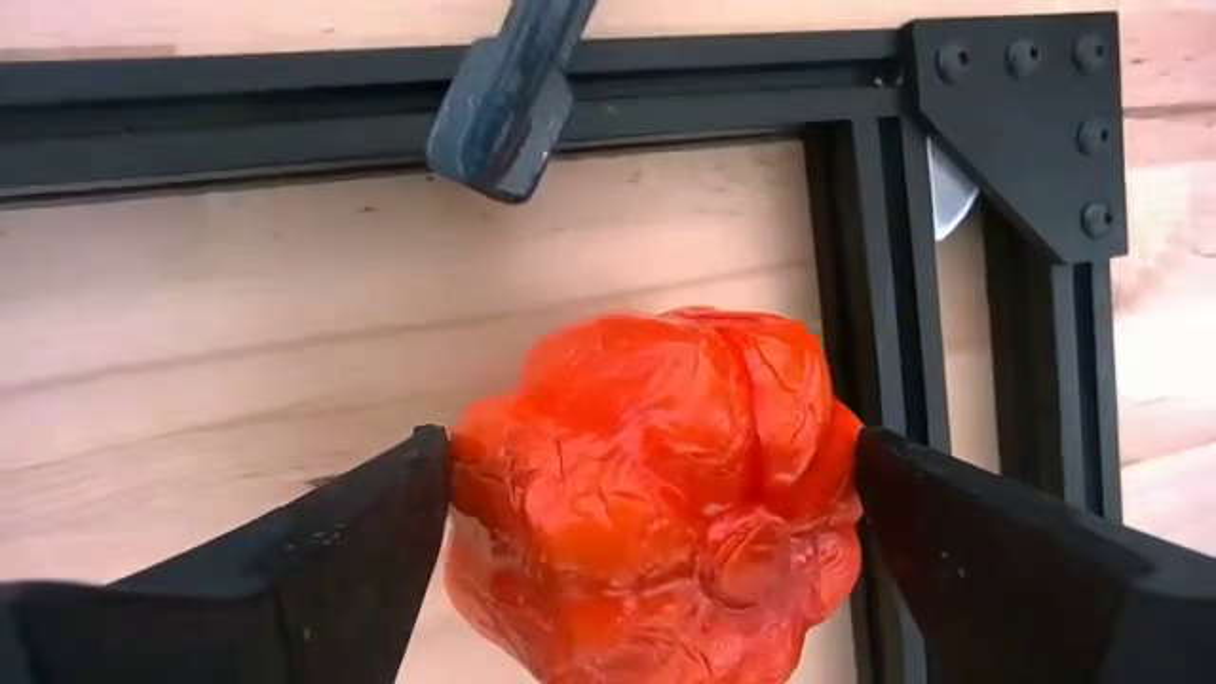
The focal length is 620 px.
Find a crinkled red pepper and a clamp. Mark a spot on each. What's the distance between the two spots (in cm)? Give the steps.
Crinkled red pepper: pixel (656, 487), depth ≈ 9.6 cm
Clamp: pixel (510, 97), depth ≈ 11.9 cm
Offset across the image ≈ 7.5 cm
Depth offset = 11.9 - 9.6 = 2.3 cm
Total distance = sqrt(offset across the image^2 + depth offset^2) = sqrt(7.5^2 + 2.3^2) = 7.8 cm
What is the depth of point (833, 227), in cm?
16.8
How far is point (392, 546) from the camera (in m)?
0.081
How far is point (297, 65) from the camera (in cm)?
12.3
